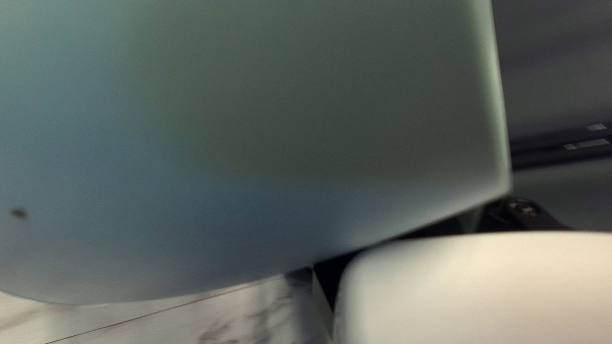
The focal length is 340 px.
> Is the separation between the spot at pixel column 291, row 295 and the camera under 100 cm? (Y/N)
Y
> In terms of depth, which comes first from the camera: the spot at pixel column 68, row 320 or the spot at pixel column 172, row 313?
the spot at pixel column 68, row 320
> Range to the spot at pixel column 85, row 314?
about 31.6 cm
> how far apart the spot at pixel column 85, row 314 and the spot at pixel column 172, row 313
about 9.2 cm
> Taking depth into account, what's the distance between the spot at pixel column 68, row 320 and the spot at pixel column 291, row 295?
about 31.3 cm
